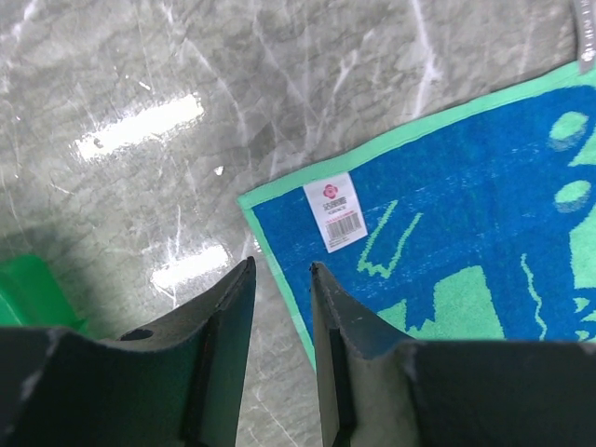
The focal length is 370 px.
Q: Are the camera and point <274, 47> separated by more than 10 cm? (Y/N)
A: Y
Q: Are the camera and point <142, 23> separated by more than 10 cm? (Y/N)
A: Y
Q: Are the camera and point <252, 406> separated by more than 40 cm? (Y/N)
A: N
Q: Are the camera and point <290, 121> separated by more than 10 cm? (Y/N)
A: Y
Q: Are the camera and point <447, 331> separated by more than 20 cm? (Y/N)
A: Y
